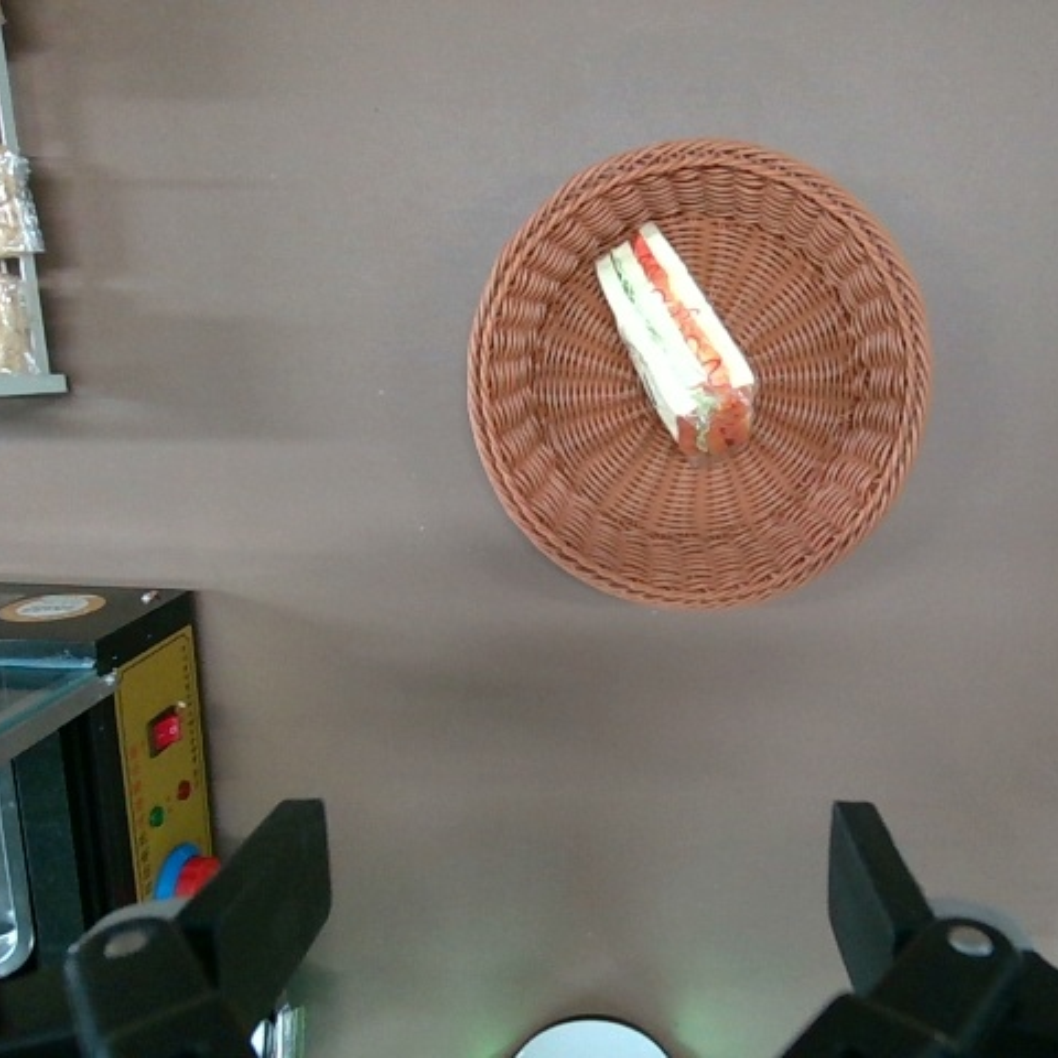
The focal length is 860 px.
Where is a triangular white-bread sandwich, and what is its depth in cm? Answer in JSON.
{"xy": [677, 342], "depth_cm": 48.5}
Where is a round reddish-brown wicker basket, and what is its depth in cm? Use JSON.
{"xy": [600, 519], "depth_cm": 59.6}
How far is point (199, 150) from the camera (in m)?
0.56
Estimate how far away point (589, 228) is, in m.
0.54
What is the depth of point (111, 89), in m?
0.55
